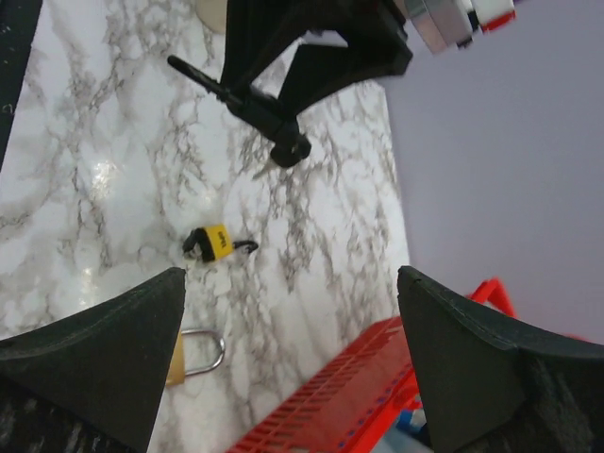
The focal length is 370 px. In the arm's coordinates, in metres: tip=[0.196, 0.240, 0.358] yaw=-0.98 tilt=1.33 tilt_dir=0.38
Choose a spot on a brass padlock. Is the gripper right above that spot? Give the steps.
Brass padlock: pixel (179, 373)
Where the gripper would land: (90, 340)
Error right in the image: about 0.096 m
Error up in the image: about -0.032 m
Image right, in the arm's axes = (cos(yaw), sin(yaw)) = (cos(-0.98), sin(-0.98)) = (0.557, -0.830)
Image up, in the arm's axes = (-sin(yaw), cos(yaw)) = (0.830, 0.557)
Move = error right * image right + error up * image up = 0.096 * (0.557, -0.830) + (-0.032) * (0.830, 0.557) = (0.027, -0.098) m
Goal = tip + move = (0.196, 0.240) + (0.027, -0.098) = (0.223, 0.142) m
Distance to move = sqrt(0.027^2 + (-0.098)^2) = 0.102 m
Lined up (within 0.02 m)? 0.102 >= 0.02, so no
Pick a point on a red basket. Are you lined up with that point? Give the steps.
Red basket: pixel (343, 411)
Where the gripper would land: (90, 340)
Error right in the image: about 0.222 m
Error up in the image: about -0.071 m
Image right, in the arm's axes = (cos(yaw), sin(yaw)) = (cos(-0.98), sin(-0.98)) = (0.557, -0.830)
Image up, in the arm's axes = (-sin(yaw), cos(yaw)) = (0.830, 0.557)
Move = error right * image right + error up * image up = 0.222 * (0.557, -0.830) + (-0.071) * (0.830, 0.557) = (0.065, -0.224) m
Goal = tip + move = (0.196, 0.240) + (0.065, -0.224) = (0.261, 0.016) m
Distance to move = sqrt(0.065^2 + (-0.224)^2) = 0.233 m
Lined up (within 0.02 m)? 0.233 >= 0.02, so no
